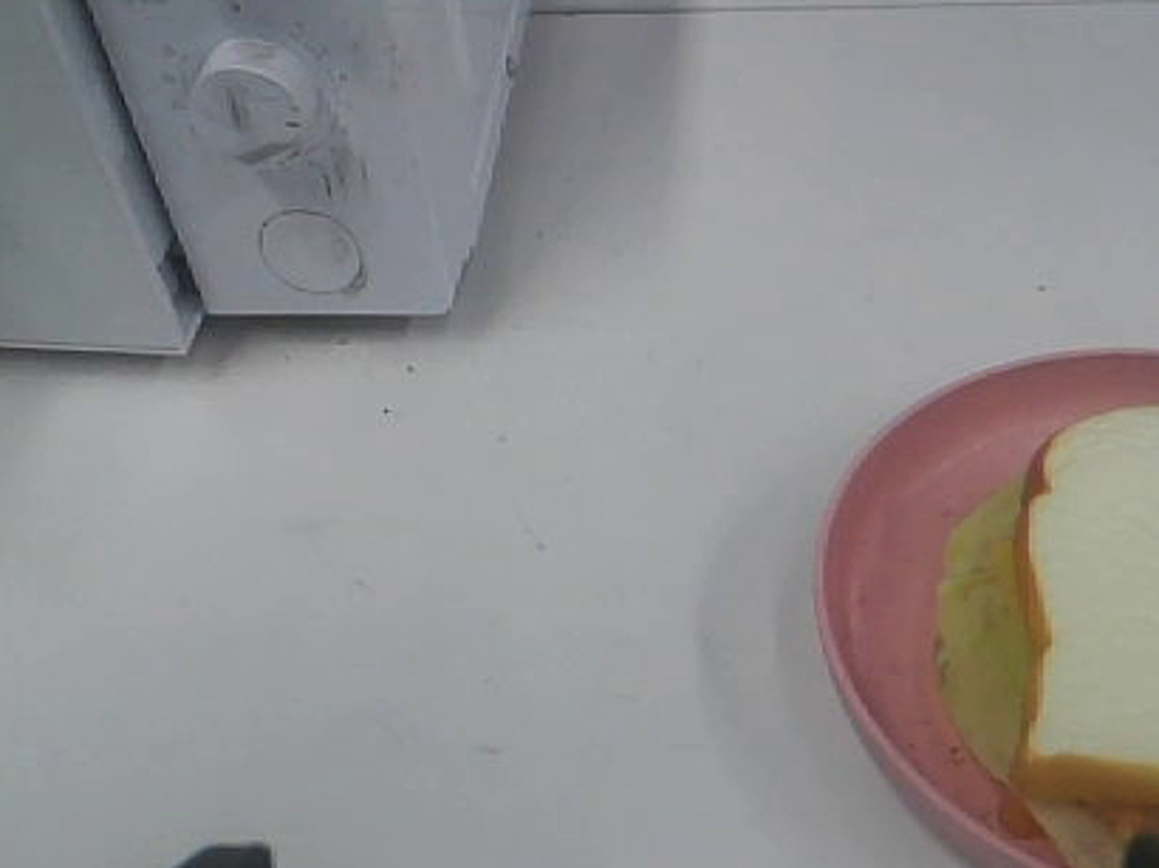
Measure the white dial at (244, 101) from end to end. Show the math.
Physical size ≈ 4.1 cm
Edge pixels: (190, 101), (326, 101)
Size in pixels = 326 − 190 = 136 px
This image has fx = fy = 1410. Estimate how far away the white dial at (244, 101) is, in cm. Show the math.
Depth = focal length × physical size ÷ size in pixels = 1410 × 4.1 ÷ 136 = 42.5 cm
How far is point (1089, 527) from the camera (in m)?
0.401
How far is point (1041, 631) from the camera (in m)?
0.383
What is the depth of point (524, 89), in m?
0.653
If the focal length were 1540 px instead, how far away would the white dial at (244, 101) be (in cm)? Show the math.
Depth = focal length × physical size ÷ size in pixels = 1540 × 4.1 ÷ 136 = 46.4 cm
